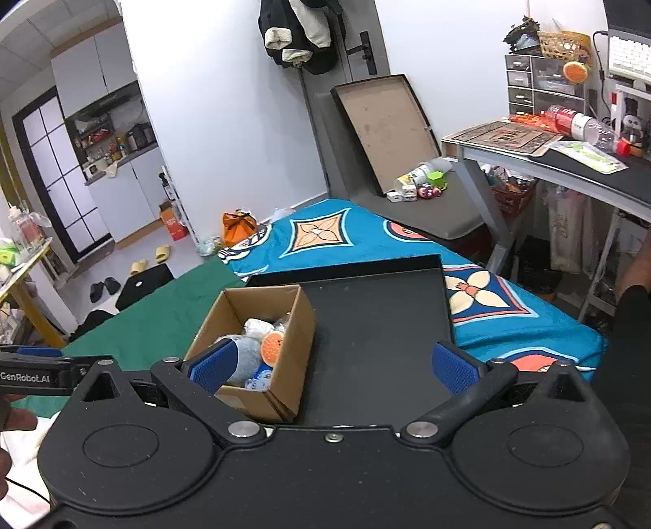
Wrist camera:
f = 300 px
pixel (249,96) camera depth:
1.52m
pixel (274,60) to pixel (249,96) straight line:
0.27m
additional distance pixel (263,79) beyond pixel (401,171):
0.48m
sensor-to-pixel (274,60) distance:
1.37m
